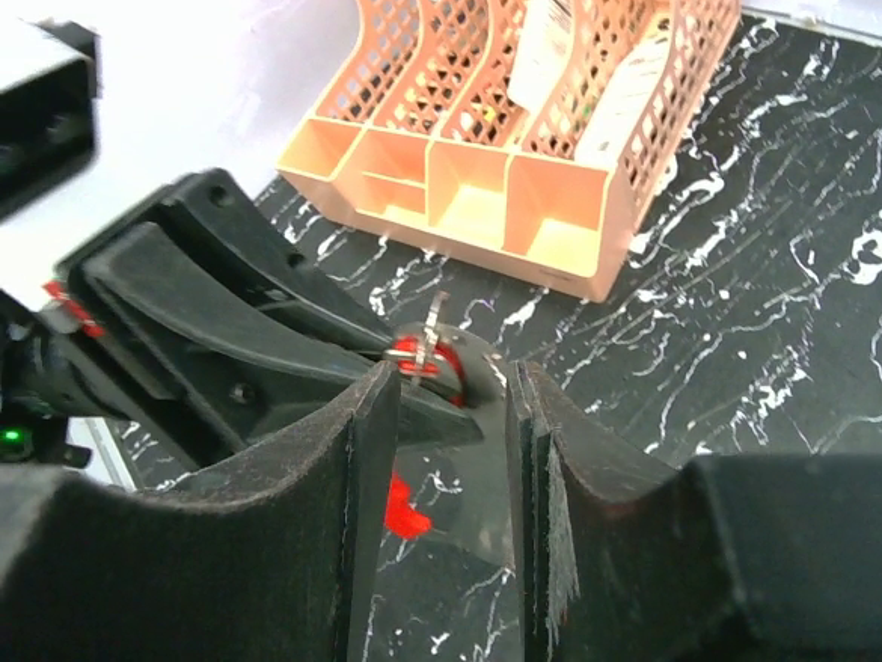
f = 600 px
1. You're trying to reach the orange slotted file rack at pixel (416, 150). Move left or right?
left
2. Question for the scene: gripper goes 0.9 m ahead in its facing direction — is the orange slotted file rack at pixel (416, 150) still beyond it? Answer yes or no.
no
